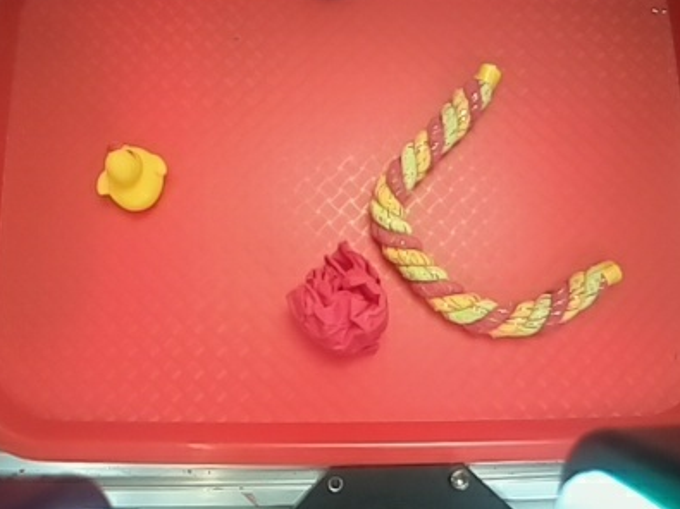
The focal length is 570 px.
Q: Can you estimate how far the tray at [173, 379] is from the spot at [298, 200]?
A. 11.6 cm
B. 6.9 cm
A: A
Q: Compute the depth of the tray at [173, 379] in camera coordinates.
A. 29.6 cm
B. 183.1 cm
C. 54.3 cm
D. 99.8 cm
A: A
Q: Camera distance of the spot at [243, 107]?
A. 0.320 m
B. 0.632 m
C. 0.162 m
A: A
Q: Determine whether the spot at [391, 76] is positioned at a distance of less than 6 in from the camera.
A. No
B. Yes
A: A
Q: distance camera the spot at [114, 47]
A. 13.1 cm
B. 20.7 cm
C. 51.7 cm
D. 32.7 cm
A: D
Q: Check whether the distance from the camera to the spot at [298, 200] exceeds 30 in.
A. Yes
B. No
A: B
